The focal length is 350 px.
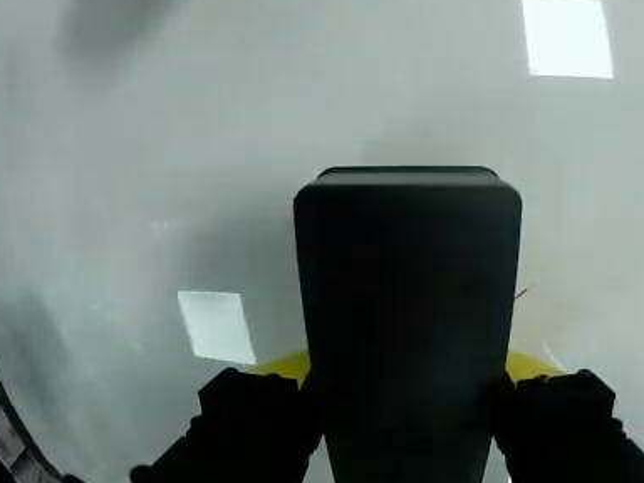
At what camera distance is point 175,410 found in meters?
0.161

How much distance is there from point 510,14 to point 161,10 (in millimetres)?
130

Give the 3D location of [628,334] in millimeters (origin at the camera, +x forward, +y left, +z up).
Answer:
(92, -111, -39)

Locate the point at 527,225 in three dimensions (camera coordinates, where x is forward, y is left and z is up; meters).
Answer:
(0.095, -0.062, 0.004)

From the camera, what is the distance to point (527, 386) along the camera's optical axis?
0.072 metres

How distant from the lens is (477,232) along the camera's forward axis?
6.9 cm

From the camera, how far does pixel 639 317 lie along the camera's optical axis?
0.089m

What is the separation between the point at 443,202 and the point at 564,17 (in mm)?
79

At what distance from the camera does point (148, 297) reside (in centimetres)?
14.3

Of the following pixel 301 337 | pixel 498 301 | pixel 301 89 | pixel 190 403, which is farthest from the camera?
pixel 190 403

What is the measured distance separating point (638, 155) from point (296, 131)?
11.4 cm

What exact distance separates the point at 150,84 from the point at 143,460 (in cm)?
23.7

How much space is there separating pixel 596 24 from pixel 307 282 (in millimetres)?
119

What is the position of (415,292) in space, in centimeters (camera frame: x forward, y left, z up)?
(7.5, -2.0, -1.1)

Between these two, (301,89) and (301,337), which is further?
(301,337)

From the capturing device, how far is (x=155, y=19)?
0.367ft

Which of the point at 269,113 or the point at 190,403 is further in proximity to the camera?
the point at 190,403

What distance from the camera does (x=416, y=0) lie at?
3.43 inches

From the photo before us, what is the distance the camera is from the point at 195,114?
115 mm

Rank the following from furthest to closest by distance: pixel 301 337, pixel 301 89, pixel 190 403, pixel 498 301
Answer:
pixel 190 403 → pixel 301 337 → pixel 301 89 → pixel 498 301

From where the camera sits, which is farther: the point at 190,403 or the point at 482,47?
the point at 190,403

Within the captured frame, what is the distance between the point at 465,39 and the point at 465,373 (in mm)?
95

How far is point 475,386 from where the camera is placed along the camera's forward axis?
0.259 ft
